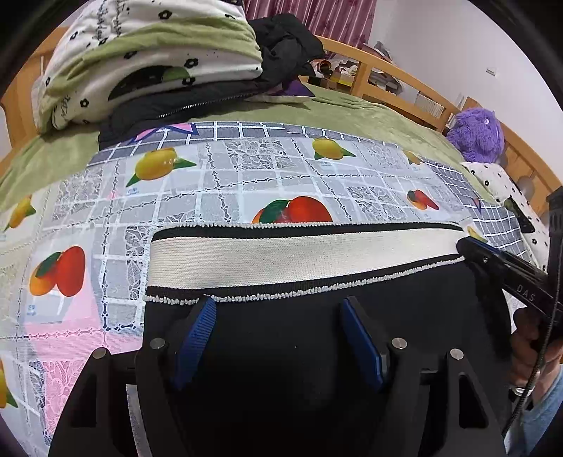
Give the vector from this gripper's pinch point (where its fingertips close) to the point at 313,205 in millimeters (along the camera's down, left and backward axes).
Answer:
(-76, -38, -94)

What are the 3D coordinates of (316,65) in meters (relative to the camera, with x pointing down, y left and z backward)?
(-1.409, -0.301, -1.251)

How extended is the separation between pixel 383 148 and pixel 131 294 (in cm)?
46.9

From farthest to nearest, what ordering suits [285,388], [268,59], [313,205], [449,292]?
[268,59]
[313,205]
[449,292]
[285,388]

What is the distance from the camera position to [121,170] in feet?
0.69

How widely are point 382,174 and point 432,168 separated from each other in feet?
0.89

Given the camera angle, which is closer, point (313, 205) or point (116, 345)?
point (116, 345)

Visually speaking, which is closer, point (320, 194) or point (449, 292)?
point (449, 292)

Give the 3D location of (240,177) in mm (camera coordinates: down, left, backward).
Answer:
(-75, 41, -232)

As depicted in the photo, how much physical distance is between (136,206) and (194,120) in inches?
9.66

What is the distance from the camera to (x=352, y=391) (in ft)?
0.29

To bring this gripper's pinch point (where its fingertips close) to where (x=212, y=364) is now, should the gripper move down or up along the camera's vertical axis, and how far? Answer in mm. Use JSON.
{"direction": "down", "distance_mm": 23}

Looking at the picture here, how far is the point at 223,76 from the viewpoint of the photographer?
1.083 feet

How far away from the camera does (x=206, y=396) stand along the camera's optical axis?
79 mm

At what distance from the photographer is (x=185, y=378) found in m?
0.06

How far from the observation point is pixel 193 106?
0.33m

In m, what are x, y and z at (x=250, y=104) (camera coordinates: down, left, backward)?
(-0.335, 0.065, -0.438)

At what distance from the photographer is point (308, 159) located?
0.922 feet

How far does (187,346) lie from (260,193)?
17.5 centimetres

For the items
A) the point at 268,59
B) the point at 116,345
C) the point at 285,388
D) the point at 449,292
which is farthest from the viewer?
the point at 268,59

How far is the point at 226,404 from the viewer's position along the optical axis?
7.9cm

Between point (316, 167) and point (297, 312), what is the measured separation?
8.53 inches

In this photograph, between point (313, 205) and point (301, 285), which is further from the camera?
point (313, 205)

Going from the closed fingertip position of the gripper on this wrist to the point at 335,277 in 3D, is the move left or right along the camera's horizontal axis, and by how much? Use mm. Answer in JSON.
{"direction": "right", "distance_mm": 34}

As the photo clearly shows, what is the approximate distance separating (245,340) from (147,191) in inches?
7.44

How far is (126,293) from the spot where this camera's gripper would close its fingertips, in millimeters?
115

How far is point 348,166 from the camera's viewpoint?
0.965 feet
